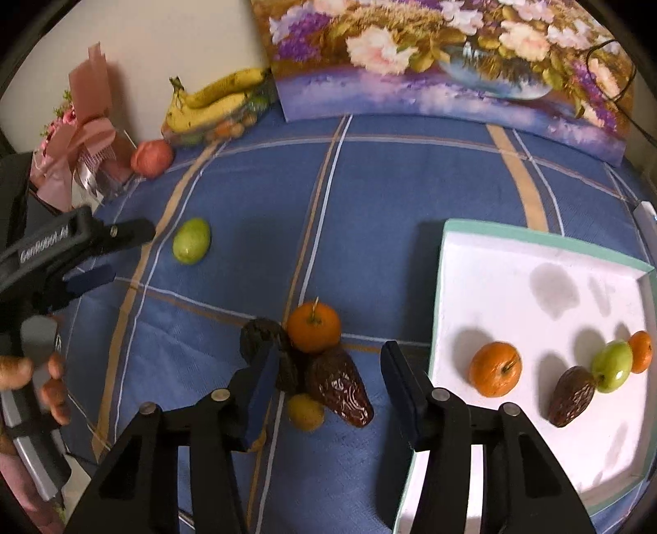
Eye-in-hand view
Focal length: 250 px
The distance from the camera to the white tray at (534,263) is 6 inches.
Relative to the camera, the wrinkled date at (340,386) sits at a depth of 5 inches.
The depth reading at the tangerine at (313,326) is 6 inches.
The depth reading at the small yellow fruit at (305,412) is 5 inches.
